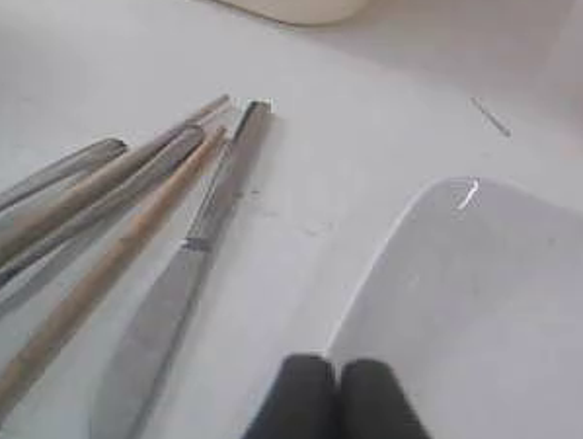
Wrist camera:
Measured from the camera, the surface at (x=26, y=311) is 0.36 metres away.
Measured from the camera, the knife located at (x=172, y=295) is 0.38 metres away.
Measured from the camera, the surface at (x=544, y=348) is 0.38 metres away.
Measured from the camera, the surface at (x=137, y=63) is 0.51 metres away.
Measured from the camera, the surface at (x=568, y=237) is 0.44 metres away.
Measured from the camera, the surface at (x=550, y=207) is 0.45 metres away.
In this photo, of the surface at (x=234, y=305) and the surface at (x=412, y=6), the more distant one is the surface at (x=412, y=6).
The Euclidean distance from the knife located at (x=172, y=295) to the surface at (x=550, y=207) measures 0.19 metres.
